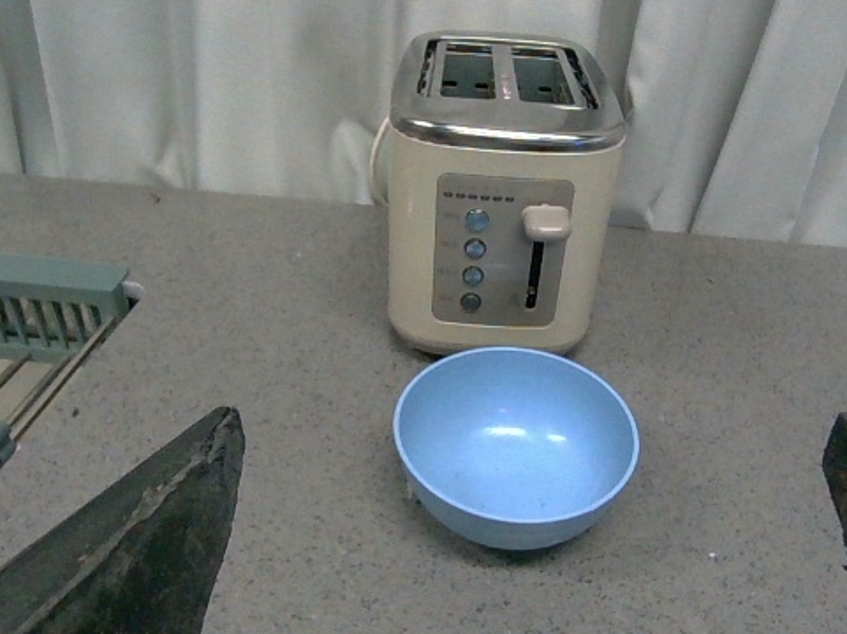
tcp to the blue bowl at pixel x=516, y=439 along the approach axis, how far
(1) 0.58 m (2) 0.39 m (3) 0.27 m
3
Should the gripper go up or down in the onboard camera view so it's aimed squarely at the blue bowl?
(1) down (2) up
1
